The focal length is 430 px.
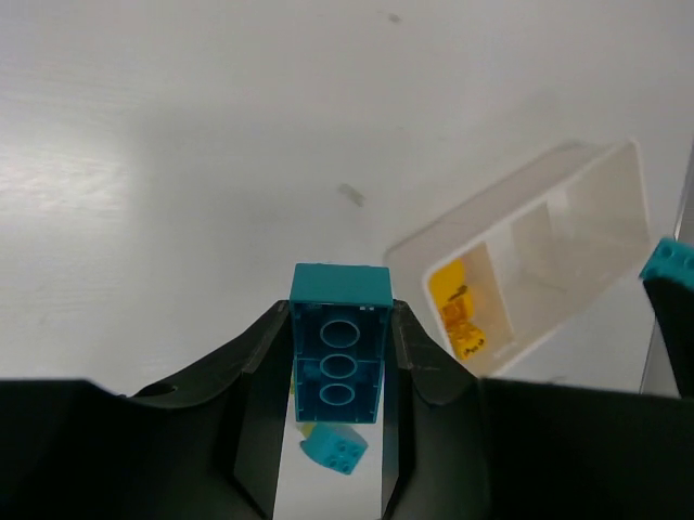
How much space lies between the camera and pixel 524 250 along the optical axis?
19.60 inches

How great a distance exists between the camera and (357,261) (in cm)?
42.9

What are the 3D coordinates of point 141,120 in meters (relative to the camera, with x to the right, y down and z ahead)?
(-0.158, -0.110, 0.326)

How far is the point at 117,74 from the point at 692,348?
0.434 metres

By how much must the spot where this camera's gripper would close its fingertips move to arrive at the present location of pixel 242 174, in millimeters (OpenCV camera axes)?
(-84, -93, 216)

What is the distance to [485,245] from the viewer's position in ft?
1.330

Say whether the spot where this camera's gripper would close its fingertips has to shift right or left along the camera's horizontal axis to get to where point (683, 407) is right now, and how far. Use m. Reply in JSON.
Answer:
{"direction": "right", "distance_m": 0.033}

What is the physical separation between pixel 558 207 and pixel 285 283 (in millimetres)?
358

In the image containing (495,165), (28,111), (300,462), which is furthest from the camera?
(495,165)

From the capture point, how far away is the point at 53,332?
32.9 cm

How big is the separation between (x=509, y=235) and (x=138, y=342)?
40.6 centimetres

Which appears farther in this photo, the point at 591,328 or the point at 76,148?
the point at 591,328

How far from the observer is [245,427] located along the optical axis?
77 millimetres

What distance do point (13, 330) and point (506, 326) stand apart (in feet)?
1.439

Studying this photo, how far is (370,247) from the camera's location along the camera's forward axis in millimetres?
431

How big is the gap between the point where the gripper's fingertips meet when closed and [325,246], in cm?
26.4

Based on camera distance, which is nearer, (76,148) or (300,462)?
(76,148)

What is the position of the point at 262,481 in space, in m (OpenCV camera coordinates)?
(-0.019, 0.049, 0.095)

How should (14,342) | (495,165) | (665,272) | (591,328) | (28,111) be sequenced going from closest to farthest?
1. (665,272)
2. (28,111)
3. (14,342)
4. (495,165)
5. (591,328)

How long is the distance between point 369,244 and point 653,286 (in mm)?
238

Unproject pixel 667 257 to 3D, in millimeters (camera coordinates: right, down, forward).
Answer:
(209, -4, 274)

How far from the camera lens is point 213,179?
14.01 inches

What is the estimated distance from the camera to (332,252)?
415 millimetres

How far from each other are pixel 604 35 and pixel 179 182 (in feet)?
1.703

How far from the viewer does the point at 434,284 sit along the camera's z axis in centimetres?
42.6

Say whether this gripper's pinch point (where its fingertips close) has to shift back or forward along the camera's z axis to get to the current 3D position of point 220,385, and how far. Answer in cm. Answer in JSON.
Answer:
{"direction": "back", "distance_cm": 7.5}

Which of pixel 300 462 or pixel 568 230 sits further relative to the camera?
pixel 568 230
